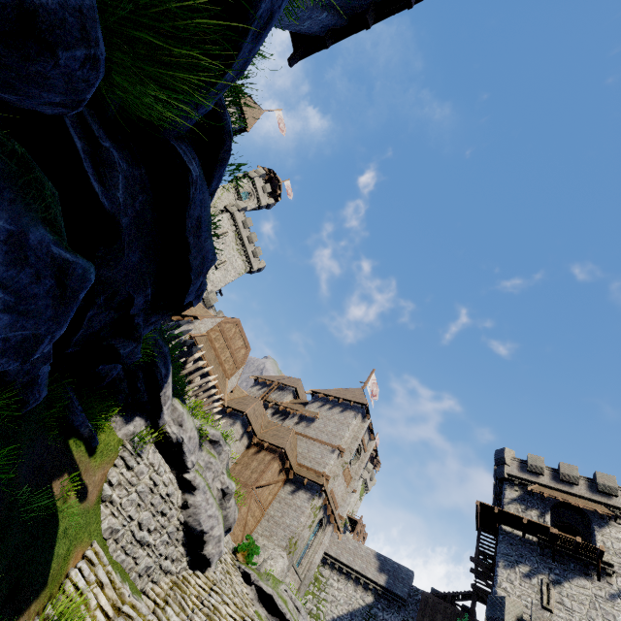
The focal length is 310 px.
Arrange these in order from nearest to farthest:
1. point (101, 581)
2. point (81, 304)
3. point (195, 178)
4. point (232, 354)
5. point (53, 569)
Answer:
point (195, 178) → point (81, 304) → point (53, 569) → point (101, 581) → point (232, 354)

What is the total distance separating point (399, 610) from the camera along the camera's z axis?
29.7 m

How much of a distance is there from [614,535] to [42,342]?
3901cm

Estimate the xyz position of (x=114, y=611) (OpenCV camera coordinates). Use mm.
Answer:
(-4863, 7493, 7723)

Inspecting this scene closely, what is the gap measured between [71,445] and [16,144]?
8725 mm

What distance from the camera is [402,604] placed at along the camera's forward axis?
30031 mm

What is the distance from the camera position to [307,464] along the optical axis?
89.4 feet

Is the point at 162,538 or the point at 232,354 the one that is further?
the point at 232,354

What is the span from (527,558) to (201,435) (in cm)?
2913

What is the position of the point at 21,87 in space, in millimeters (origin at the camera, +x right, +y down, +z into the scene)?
(-1858, -1434, 1999)

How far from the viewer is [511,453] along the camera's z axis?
32.1 m

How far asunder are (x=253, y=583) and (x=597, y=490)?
29.8 meters

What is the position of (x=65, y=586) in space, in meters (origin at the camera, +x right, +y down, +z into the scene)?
(-5.31, 5.98, 6.73)

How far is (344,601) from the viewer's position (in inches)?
1236

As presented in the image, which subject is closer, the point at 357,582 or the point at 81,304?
the point at 81,304

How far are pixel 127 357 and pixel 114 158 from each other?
388 cm

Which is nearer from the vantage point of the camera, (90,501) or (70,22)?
(70,22)

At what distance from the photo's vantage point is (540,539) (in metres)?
25.4

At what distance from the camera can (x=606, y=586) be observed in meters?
22.5

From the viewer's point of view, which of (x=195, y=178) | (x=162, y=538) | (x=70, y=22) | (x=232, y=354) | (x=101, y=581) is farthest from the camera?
(x=232, y=354)

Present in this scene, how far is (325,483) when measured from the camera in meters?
25.4

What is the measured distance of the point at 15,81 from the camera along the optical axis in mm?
1941

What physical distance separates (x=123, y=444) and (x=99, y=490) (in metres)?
1.28
